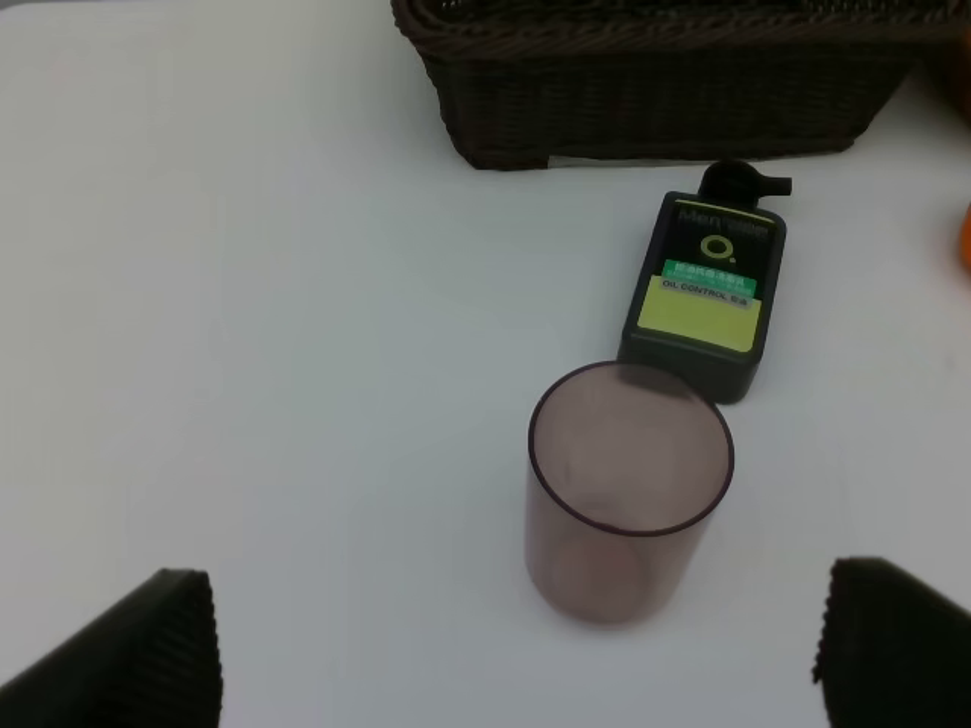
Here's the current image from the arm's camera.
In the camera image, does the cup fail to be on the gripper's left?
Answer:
yes
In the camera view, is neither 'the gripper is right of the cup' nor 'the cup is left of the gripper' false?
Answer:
no
